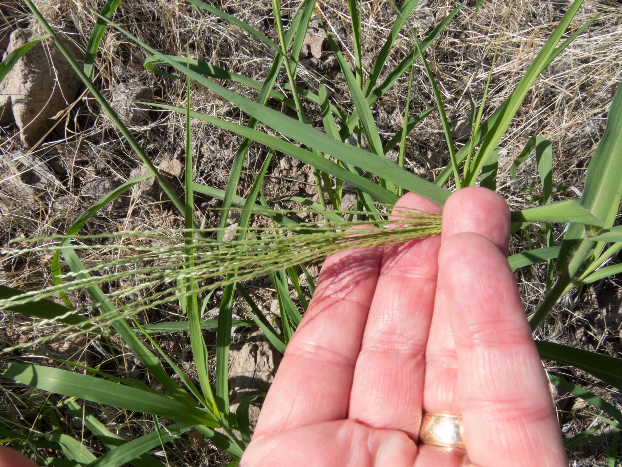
Query: Let me know the depth of the gold ring. Use a full sentence.
Result: Along the camera's viewing axis, the gold ring is 16.4 cm out.
Query: From where this photo was taken, how far away is the sunlit grass blade at (310, 134)? Use a full sentence.
Result: The camera sees the sunlit grass blade at (310, 134) at a depth of 14.5 cm.
Query: What is the Euclidean distance between the gold ring at (442, 430) and the sunlit grass blade at (310, 134)? Use a full sentence.
Result: The distance separating the gold ring at (442, 430) and the sunlit grass blade at (310, 134) is roughly 10.6 cm.
